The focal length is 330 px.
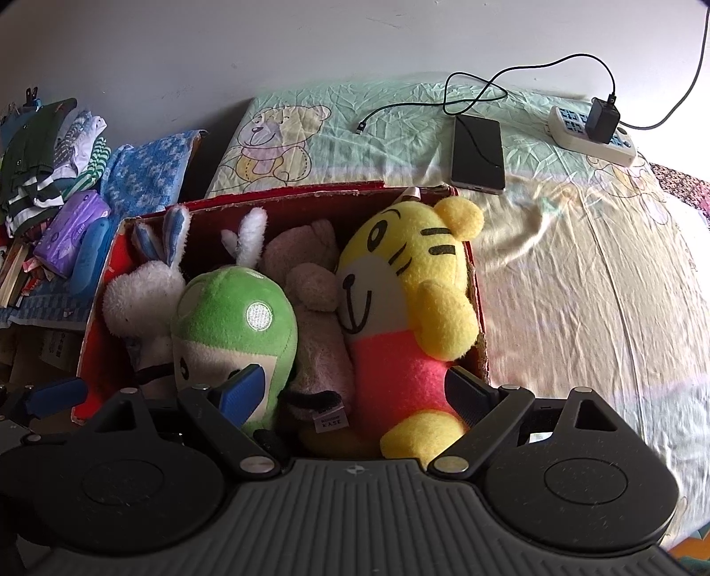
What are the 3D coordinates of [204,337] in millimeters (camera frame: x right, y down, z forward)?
(-76, 26, 154)

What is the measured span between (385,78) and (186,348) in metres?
0.588

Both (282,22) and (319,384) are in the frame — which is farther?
(282,22)

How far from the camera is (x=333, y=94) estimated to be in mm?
524

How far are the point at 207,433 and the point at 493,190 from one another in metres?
0.412

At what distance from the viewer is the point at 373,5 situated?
0.398 m

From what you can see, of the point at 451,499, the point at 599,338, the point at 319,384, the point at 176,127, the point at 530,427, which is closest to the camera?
the point at 451,499

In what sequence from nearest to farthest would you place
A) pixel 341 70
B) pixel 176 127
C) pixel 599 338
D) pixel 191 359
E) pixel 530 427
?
pixel 530 427 < pixel 191 359 < pixel 599 338 < pixel 341 70 < pixel 176 127

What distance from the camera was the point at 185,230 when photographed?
233 mm

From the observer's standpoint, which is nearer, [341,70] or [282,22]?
[282,22]

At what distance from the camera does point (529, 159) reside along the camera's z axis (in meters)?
0.413

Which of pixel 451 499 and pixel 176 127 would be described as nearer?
pixel 451 499

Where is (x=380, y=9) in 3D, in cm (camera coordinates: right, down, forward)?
(4.3, -46.3, 40.3)

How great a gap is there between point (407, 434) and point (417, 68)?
0.605 metres

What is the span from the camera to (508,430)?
6.6 cm

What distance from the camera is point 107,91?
48.6cm

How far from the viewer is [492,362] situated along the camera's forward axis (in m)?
0.293

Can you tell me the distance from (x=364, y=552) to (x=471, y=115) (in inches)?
22.40

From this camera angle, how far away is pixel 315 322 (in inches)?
7.93

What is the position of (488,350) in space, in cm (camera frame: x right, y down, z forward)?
(13.0, 6.2, 29.8)

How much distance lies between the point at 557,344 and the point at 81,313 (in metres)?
0.634

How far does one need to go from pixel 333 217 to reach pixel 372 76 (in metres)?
0.448

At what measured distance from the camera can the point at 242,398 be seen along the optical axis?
0.104m
